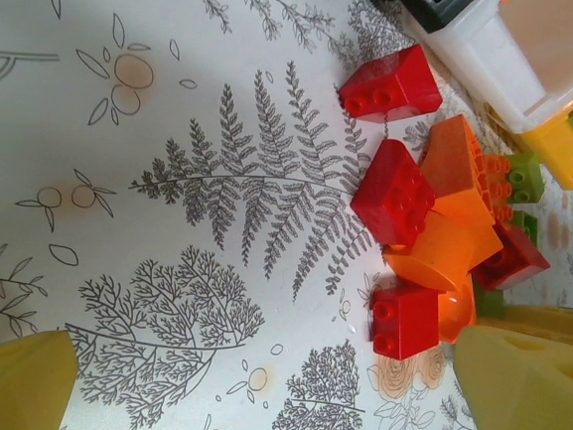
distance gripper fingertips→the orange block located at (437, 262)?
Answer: 13.1 cm
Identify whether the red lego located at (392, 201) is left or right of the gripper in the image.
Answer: right
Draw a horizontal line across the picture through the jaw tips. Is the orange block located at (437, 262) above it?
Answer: yes
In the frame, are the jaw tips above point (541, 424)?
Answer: yes
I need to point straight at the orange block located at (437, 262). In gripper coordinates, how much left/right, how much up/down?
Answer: 8.7 cm to the right, then 3.8 cm down
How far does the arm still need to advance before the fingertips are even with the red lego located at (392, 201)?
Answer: 9.3 cm
